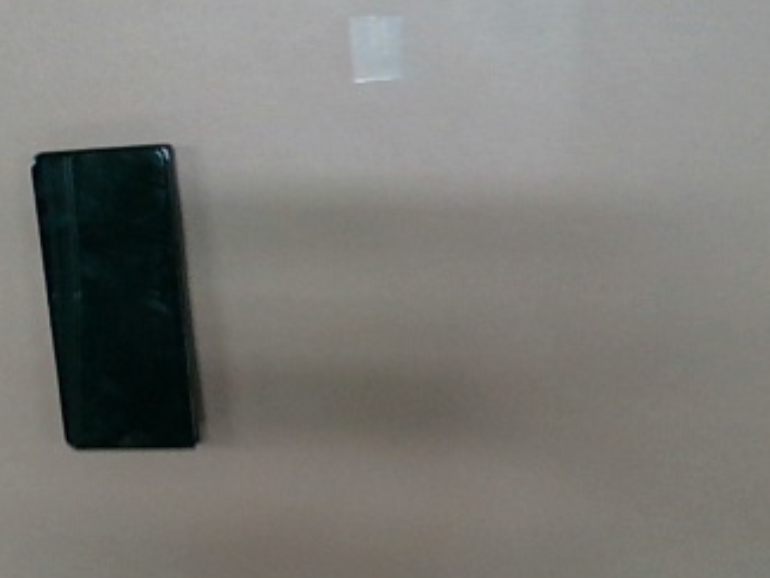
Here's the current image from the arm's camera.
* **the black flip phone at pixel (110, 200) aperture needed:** 7.3 centimetres
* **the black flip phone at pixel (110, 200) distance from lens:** 45.9 centimetres
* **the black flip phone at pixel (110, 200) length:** 15.6 centimetres
